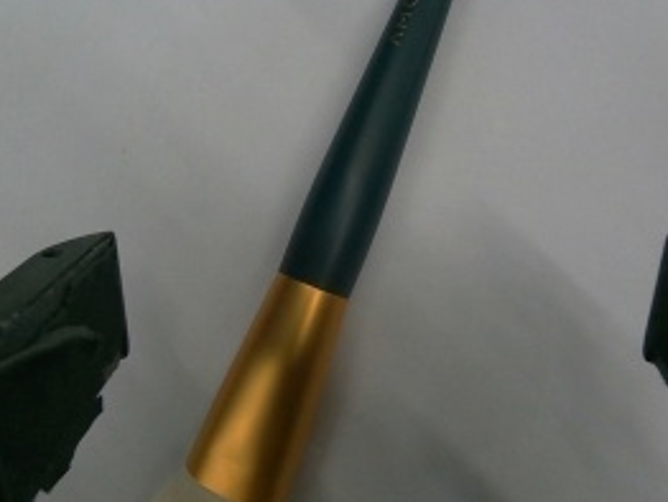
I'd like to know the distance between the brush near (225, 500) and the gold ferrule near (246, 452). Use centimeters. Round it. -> 1 cm
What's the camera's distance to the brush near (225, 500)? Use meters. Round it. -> 0.11 m
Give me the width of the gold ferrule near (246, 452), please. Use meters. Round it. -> 0.02 m
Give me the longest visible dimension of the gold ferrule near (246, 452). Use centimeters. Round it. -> 5 cm
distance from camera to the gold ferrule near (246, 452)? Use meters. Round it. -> 0.11 m
